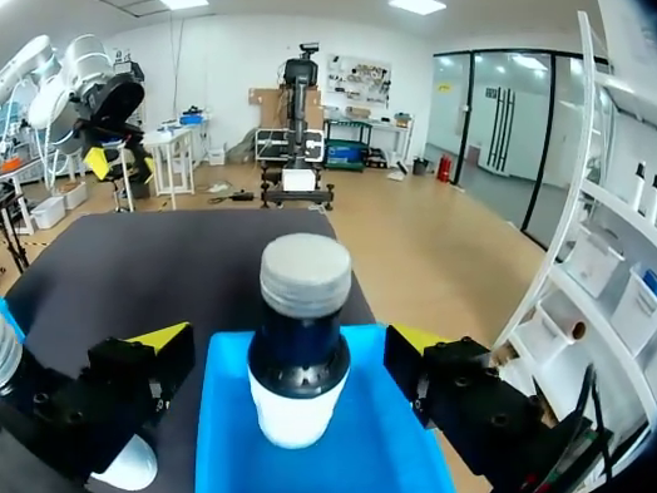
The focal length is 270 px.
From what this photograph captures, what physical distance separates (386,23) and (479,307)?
430.2 cm

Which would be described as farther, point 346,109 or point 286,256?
point 346,109

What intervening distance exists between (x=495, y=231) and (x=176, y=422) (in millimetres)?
3197

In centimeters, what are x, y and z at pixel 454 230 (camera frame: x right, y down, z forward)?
(129.7, -15.5, 250.5)

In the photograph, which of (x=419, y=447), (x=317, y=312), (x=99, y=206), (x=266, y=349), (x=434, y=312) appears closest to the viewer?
(x=317, y=312)

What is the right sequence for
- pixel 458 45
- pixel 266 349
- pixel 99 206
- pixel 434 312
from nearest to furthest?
1. pixel 266 349
2. pixel 434 312
3. pixel 99 206
4. pixel 458 45

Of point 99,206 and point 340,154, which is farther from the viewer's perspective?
point 340,154

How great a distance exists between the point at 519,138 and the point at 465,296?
2422 millimetres

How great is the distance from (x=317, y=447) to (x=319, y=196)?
2.329 metres

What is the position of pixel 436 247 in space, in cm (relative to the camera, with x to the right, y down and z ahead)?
(94.7, 1.7, 218.1)

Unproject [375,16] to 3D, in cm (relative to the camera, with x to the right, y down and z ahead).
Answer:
(85.4, -352.6, 291.8)

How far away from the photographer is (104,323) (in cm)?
26.2

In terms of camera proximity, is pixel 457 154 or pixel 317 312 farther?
pixel 457 154

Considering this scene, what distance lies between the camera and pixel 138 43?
2489 millimetres

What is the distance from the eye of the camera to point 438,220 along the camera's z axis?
2.674 meters

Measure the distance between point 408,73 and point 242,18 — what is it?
115.17 inches

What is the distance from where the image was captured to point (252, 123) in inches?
148.09

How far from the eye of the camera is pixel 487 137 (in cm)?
308.8

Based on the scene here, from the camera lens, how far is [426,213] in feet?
9.136

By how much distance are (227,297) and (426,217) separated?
2.649 m

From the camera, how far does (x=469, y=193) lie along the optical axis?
3647mm

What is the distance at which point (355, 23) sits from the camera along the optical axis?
317.7 centimetres

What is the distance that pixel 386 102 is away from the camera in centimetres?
402.7
